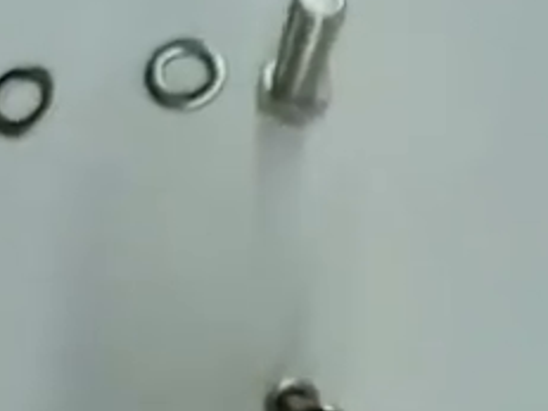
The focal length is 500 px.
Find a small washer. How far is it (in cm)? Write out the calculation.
Location: (186, 48)
Edge pixels: (145, 74), (224, 74)
Size in pixels = 224 - 145 = 79 px
Actual size ≈ 3.5 cm
Depth = focal length * actual size / size in pixels = 500 * 3.5 / 79 = 22.2 cm
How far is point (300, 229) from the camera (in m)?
0.20
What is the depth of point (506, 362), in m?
0.20
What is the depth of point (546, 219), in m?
0.22
